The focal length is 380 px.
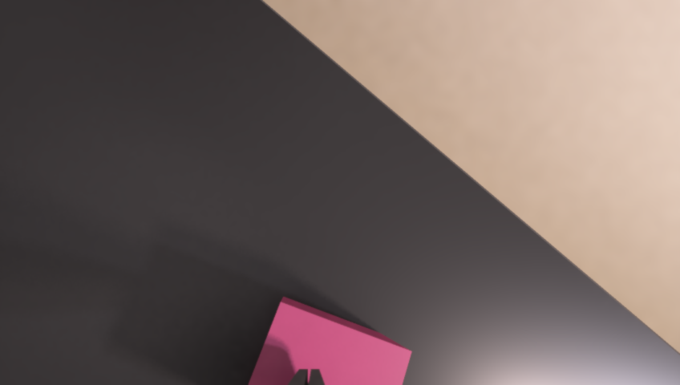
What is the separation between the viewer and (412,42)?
43.7cm

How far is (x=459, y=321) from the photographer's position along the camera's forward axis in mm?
177

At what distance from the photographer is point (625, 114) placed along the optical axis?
0.326m

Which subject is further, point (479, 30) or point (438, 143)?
point (438, 143)

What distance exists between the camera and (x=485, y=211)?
191 mm

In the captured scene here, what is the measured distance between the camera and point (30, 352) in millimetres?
153

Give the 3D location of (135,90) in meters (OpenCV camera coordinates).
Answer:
(-0.098, -0.049, 0.183)

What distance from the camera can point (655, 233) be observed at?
1.330 feet

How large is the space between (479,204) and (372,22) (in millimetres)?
342

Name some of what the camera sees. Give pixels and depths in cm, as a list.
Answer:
- block (327,350): 12.3 cm

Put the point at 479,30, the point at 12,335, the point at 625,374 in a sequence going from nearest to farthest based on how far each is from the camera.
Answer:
the point at 12,335 < the point at 625,374 < the point at 479,30

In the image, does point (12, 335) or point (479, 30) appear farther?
point (479, 30)

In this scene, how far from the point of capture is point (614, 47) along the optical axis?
0.290 m

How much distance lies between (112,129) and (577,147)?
1.342 feet

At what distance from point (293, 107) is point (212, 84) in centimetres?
4.1

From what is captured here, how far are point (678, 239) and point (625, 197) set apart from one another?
6.6 cm

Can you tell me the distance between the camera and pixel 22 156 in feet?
0.556

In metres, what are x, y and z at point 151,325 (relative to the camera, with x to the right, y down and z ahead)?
(-0.079, 0.056, 0.161)
